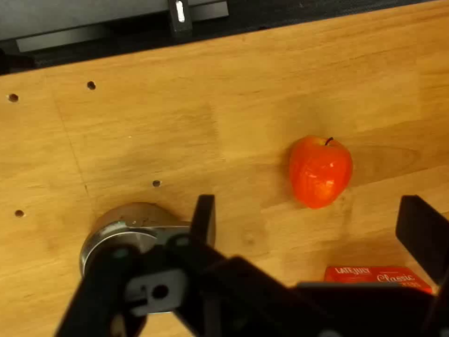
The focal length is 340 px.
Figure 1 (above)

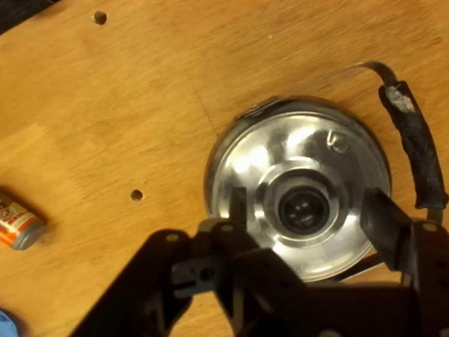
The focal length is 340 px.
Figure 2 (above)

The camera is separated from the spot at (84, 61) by 26.2 centimetres.
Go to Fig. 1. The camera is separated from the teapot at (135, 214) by 38.9 centimetres.
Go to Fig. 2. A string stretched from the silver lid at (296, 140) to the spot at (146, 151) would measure 13.4 centimetres.
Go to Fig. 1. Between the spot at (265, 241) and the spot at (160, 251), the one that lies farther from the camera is the spot at (265, 241).
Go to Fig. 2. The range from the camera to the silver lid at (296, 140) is 17.5 centimetres.
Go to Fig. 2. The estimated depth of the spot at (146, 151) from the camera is 26.9 centimetres.
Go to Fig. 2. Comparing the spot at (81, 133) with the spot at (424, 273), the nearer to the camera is the spot at (424, 273).
